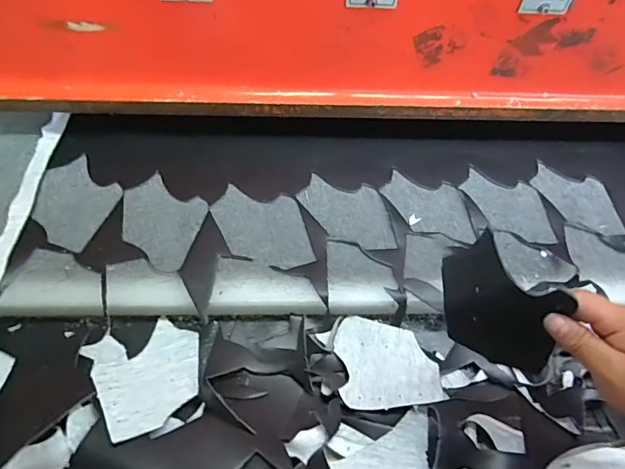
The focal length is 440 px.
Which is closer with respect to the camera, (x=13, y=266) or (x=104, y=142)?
(x=13, y=266)

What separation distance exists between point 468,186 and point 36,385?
57.3 centimetres

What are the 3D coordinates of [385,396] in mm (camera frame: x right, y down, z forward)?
(76, 167, 455)

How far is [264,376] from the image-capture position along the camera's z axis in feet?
1.579

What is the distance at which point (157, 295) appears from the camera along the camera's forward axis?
503 millimetres

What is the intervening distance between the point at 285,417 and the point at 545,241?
1.290 ft

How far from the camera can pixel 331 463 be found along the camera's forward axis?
420mm

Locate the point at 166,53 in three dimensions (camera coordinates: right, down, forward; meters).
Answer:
(-0.182, -0.226, 0.541)

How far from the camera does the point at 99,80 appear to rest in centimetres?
56.0

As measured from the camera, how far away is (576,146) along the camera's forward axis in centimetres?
67.2

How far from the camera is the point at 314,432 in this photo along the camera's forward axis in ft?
1.401

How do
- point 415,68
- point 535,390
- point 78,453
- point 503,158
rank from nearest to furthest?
point 78,453 → point 535,390 → point 415,68 → point 503,158

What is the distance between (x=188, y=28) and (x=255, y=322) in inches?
14.22

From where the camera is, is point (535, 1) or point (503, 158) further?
point (503, 158)

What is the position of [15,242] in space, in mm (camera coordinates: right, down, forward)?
(-348, 9, 521)

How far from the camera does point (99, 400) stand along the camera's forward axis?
430mm

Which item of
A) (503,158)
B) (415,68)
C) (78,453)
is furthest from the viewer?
(503,158)

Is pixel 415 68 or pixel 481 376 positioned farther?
pixel 415 68

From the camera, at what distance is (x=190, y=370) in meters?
0.481

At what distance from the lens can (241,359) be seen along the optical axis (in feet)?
1.598

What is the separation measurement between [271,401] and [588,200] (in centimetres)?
51.2

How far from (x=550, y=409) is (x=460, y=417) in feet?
0.329

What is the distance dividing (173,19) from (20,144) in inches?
11.48
